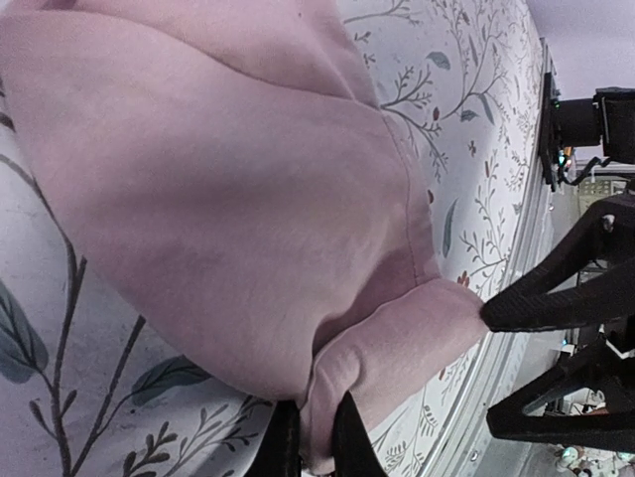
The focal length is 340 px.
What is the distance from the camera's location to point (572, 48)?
16.05 inches

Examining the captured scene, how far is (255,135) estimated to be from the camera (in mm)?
76

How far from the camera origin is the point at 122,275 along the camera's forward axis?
0.063 m

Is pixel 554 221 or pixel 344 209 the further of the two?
pixel 554 221

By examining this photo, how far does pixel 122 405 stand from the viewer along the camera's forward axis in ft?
0.217

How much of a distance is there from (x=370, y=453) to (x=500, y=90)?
0.264 m

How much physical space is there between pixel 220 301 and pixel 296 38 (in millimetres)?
72

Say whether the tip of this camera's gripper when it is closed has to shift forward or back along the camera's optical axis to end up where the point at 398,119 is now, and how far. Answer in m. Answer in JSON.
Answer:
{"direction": "forward", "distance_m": 0.037}

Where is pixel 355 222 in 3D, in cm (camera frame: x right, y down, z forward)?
(1.2, -0.3, 9.8)

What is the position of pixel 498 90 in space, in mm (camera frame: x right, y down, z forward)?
(143, -111, 220)

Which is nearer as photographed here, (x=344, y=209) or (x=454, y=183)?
(x=344, y=209)

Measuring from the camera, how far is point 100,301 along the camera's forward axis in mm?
64

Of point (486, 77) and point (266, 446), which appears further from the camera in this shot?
point (486, 77)

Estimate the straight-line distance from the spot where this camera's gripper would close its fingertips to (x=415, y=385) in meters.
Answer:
0.034

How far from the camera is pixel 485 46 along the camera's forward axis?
0.679 feet

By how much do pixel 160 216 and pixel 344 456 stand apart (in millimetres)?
64

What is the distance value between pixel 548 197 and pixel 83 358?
431 millimetres

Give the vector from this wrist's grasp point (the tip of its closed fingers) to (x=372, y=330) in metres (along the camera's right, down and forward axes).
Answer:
(0.017, -0.023, 0.004)

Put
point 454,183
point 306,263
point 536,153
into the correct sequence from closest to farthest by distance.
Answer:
point 306,263 → point 454,183 → point 536,153

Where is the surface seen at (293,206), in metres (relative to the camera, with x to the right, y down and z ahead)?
(-0.005, -0.007, 0.085)

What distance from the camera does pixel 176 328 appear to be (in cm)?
7.0

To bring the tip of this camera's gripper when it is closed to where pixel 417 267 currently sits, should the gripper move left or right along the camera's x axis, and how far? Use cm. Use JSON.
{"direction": "right", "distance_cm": 3.7}

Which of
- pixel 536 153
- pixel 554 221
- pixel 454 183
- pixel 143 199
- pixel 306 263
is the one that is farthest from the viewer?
pixel 554 221

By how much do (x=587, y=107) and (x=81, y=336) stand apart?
1.595 ft

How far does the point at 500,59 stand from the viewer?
231 mm

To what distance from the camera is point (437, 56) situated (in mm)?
155

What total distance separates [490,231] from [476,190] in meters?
0.035
